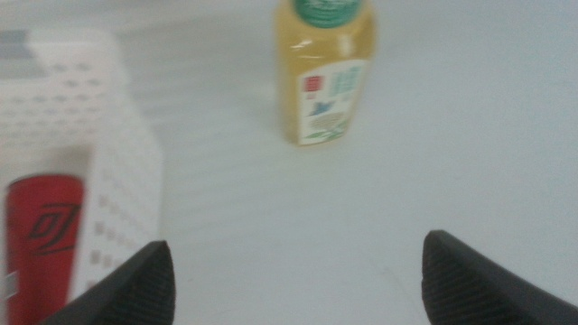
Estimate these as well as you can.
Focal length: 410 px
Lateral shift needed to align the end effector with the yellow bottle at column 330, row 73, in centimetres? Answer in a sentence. Taken left-right from the claw, the yellow bottle at column 330, row 73 is located 2.0 centimetres to the right.
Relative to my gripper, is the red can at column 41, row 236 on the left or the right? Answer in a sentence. Measured against the claw, the red can at column 41, row 236 lies left.
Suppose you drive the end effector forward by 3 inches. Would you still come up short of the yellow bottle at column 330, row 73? Yep.
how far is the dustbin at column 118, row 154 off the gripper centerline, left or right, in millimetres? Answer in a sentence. The off-center distance of the dustbin at column 118, row 154 from the gripper centerline is 109 millimetres to the left.
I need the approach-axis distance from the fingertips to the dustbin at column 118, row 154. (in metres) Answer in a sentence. In the gripper's forward direction, the gap from the tips to the dustbin at column 118, row 154 measures 0.137 metres.
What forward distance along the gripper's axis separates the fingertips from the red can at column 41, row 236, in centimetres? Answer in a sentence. Measured along the approach axis, the fingertips are short of the red can at column 41, row 236 by 13.9 centimetres.
